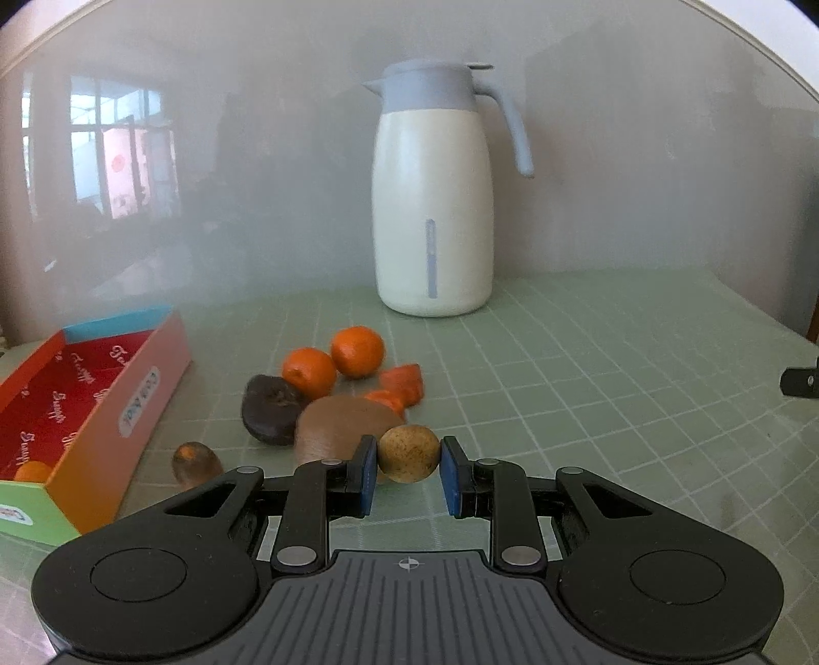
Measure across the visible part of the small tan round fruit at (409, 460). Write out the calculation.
True size ≈ 2.1 cm
Endpoints: (409, 425), (409, 483)
Apparent size = 483 - 425 = 58 px
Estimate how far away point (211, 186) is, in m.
0.411
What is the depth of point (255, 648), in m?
0.037
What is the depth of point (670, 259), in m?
0.524
